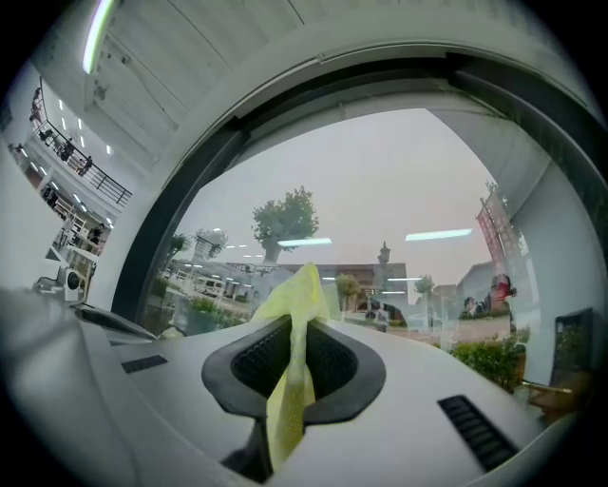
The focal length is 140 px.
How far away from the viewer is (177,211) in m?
0.589

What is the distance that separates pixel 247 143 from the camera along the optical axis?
104.3 cm

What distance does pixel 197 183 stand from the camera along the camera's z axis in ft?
2.262

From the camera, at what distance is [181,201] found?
0.616 meters

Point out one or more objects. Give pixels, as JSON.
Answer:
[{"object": "cloth", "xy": [295, 315]}]

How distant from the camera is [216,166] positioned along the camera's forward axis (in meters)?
0.802

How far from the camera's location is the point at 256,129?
39.00 inches
